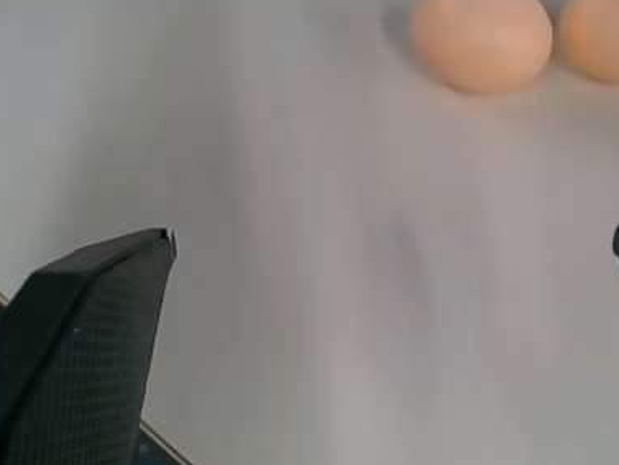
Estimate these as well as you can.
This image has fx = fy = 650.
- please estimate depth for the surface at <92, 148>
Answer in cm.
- Its depth is about 24.2cm.
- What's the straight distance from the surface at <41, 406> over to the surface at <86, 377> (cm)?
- Straight line: 0.9cm.
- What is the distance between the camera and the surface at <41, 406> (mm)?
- It's 63mm away.
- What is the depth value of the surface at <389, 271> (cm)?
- About 20.2cm.
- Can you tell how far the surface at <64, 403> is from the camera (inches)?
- I'd say 2.7in.
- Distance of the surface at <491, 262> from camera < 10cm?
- No
